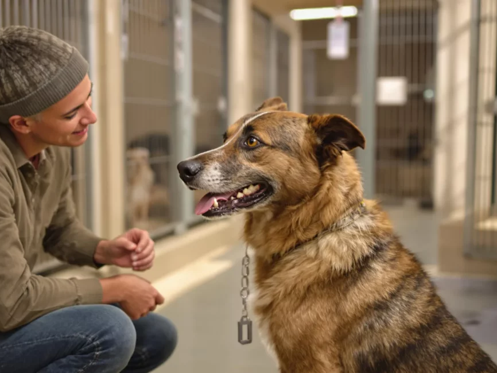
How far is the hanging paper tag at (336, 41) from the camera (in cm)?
491.0
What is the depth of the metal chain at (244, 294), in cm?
183.3
